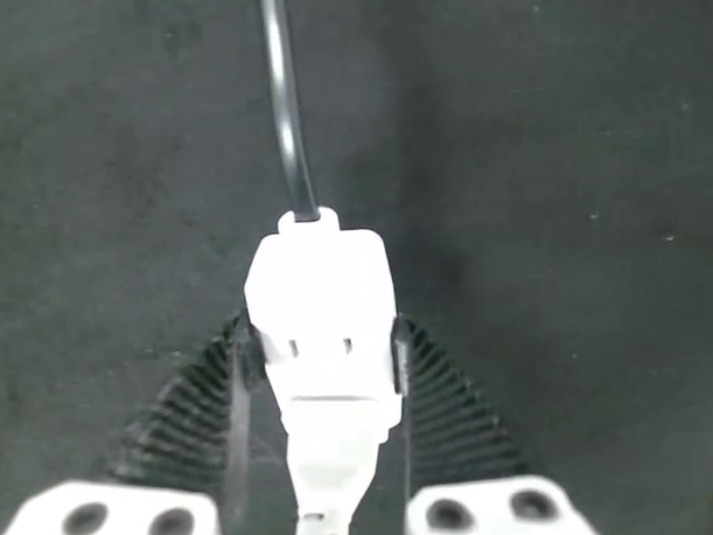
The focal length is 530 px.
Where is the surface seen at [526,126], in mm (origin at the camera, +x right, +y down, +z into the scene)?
(50, -41, 156)

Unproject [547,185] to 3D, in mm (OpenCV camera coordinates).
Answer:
(58, -25, 163)

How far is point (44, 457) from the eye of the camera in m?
0.168

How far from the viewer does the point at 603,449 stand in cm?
19.4

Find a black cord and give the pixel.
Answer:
(281, 104)

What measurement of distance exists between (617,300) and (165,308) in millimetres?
145

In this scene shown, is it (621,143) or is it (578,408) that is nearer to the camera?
(621,143)

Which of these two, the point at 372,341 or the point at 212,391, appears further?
the point at 372,341

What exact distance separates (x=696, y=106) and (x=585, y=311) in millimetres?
70

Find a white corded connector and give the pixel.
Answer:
(320, 290)

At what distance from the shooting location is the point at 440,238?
0.163 m

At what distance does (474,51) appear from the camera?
0.146 m

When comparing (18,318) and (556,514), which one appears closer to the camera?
(556,514)

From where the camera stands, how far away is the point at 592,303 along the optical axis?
176mm

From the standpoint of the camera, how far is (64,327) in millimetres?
156

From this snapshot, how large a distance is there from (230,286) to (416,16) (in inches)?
3.62

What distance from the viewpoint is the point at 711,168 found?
0.542 ft

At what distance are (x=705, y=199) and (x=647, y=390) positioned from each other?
68 millimetres

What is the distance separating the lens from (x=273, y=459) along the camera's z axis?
178 mm
